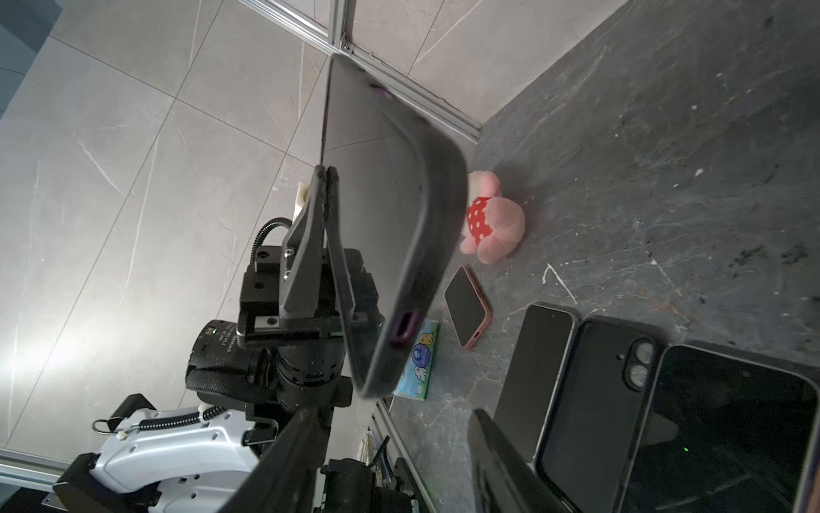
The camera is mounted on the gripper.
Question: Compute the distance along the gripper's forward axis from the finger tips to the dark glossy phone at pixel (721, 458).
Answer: 4.4 centimetres

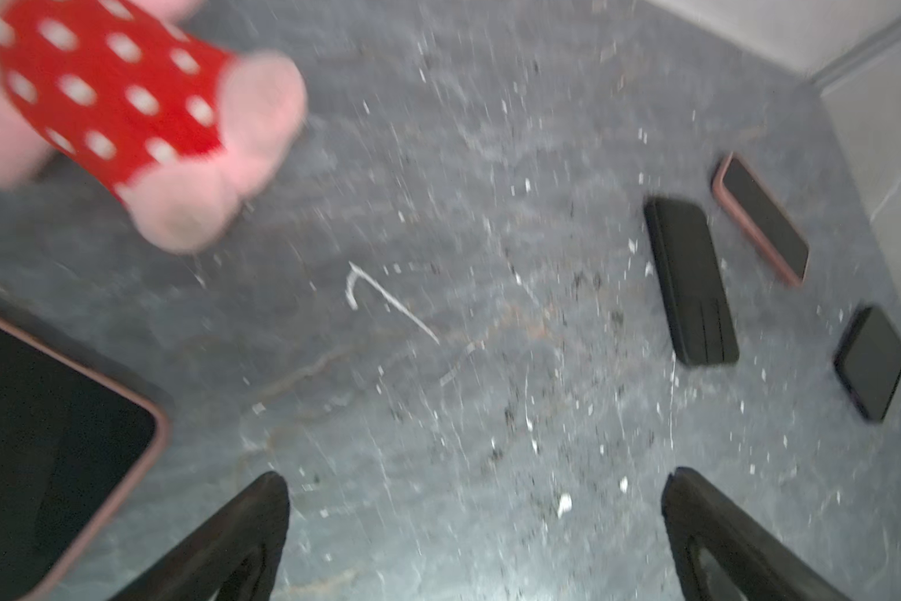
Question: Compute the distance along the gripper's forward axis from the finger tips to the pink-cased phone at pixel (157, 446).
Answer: 5.9 centimetres

